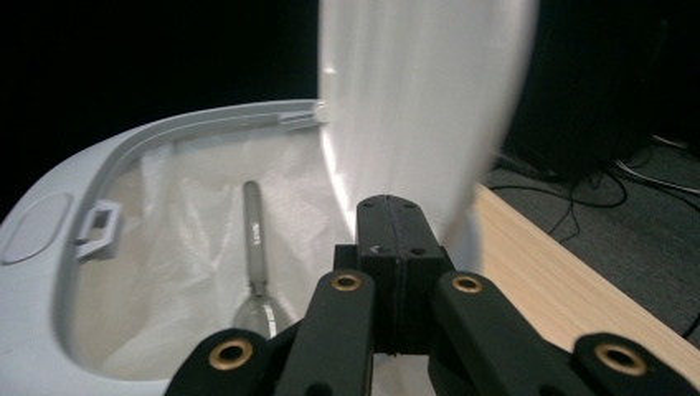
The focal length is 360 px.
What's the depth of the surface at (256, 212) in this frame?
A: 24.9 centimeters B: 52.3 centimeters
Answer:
A: 24.9 centimeters
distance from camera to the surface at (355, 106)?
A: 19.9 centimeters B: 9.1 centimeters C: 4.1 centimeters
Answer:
A: 19.9 centimeters
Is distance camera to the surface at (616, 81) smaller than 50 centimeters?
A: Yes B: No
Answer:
B: No
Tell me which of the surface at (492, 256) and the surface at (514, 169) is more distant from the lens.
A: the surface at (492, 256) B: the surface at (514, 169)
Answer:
B: the surface at (514, 169)
